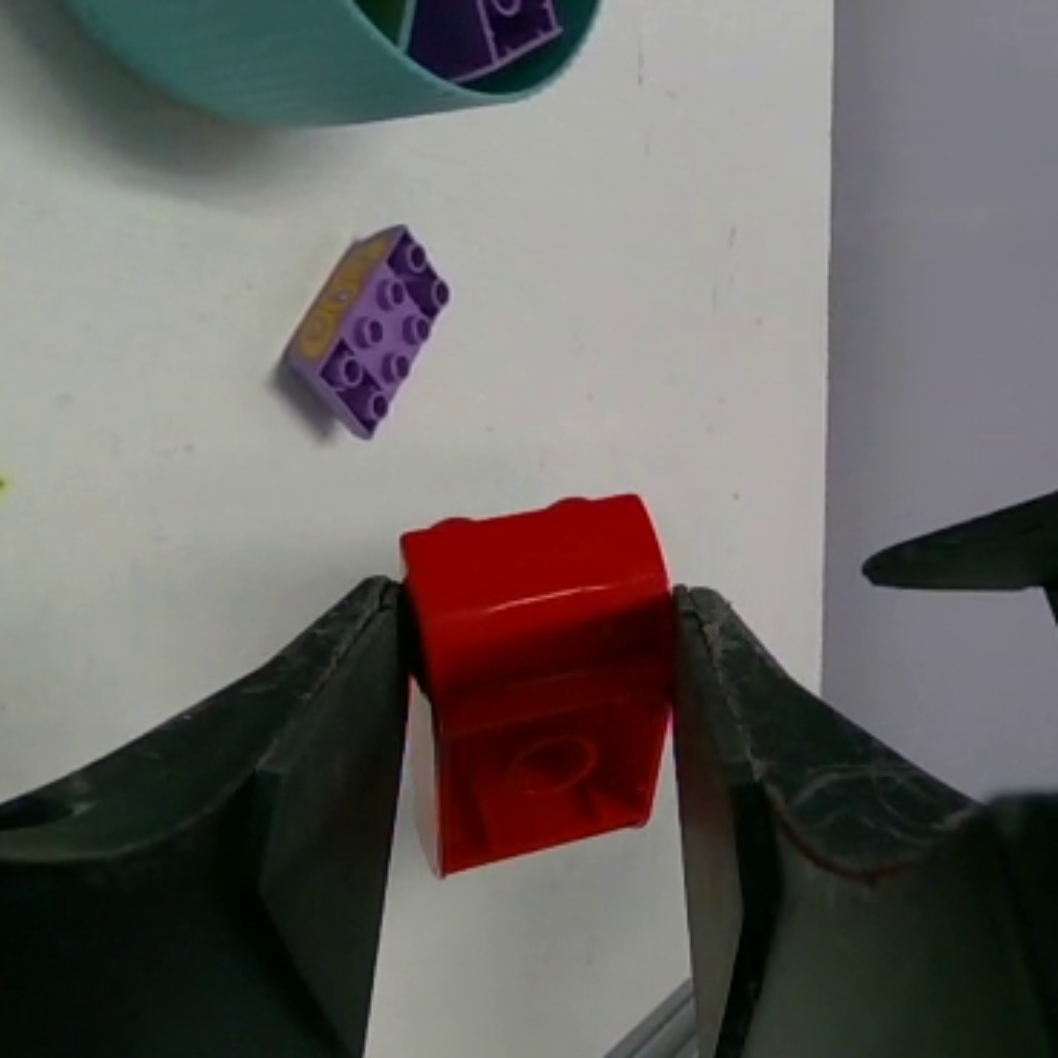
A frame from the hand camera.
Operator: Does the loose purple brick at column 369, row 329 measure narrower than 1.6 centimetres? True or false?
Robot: false
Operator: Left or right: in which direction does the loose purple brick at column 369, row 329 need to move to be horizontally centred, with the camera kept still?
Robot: right
